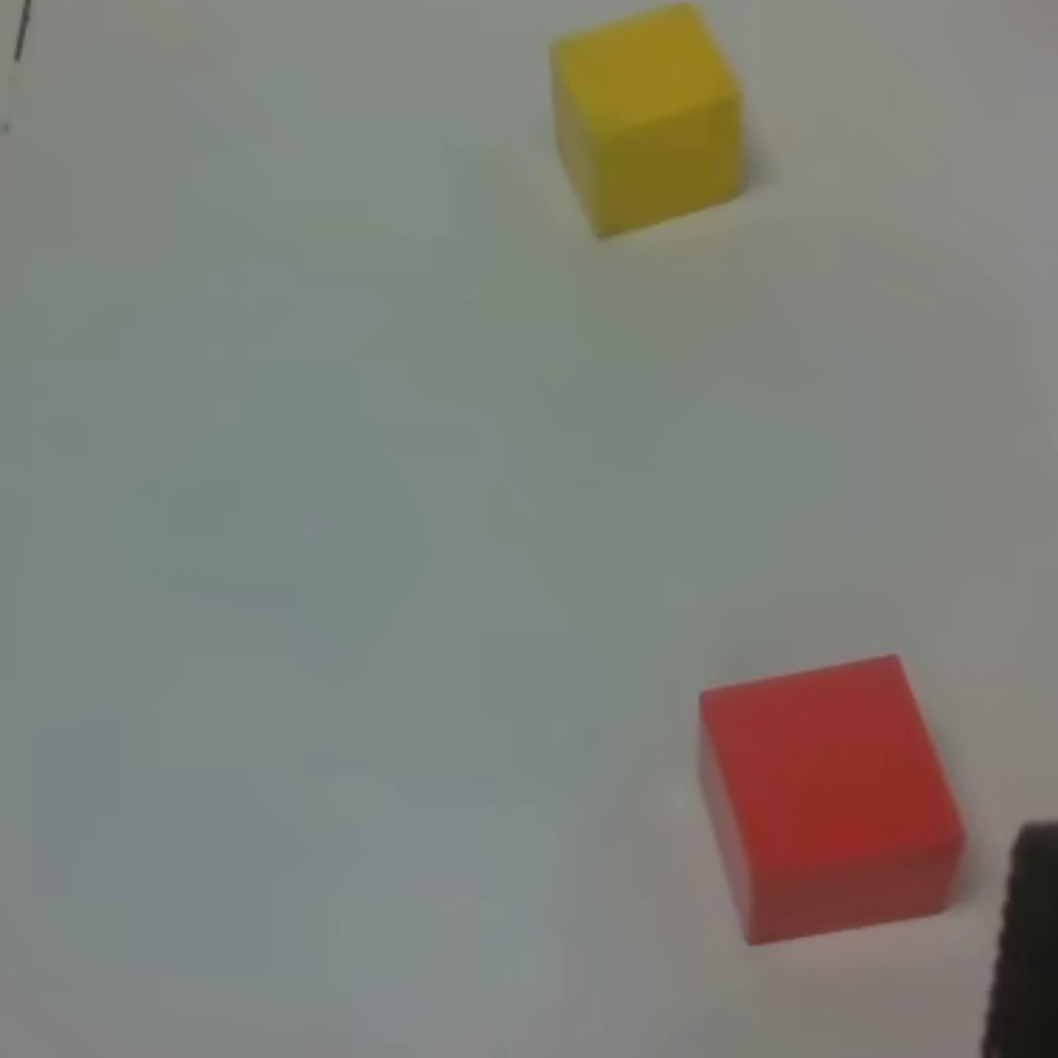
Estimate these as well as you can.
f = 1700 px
> To grasp the loose red cube, what opening width is needed? Give it in cm. Round it. Just the number.
4
> Checking: how far is the loose red cube from my camera right now? Give it in cm. Round it. Just the number.
31
